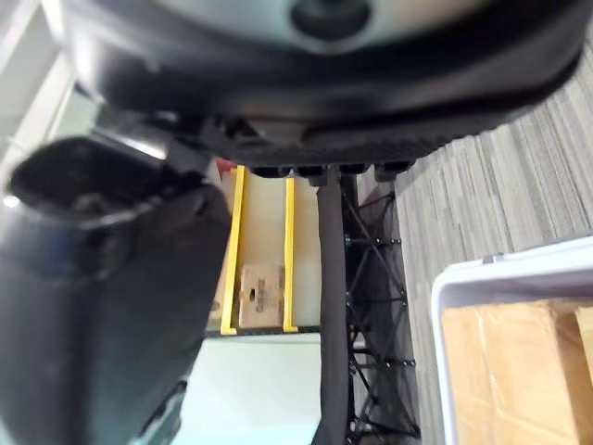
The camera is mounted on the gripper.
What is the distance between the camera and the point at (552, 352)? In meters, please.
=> Approximately 0.240 meters.
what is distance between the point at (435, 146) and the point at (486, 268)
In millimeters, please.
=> Approximately 321 millimeters.
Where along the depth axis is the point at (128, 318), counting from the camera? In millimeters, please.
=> Approximately 49 millimeters.
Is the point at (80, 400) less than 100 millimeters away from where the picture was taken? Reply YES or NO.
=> YES.
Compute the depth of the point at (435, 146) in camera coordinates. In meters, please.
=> Approximately 0.066 meters.
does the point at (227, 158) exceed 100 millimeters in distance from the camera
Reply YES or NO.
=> NO.
